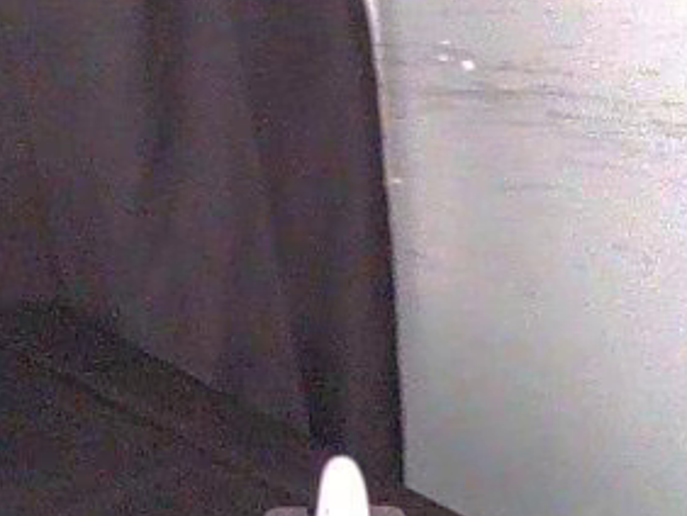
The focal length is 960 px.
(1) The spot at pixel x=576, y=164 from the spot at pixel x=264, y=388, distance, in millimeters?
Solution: 374
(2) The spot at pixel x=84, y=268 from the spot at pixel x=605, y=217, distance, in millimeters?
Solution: 449
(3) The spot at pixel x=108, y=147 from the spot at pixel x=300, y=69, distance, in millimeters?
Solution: 183
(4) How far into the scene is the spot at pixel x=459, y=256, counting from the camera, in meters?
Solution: 0.873
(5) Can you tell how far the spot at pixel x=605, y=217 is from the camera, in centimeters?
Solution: 75.5
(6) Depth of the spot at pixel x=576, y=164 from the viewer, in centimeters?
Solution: 76.0
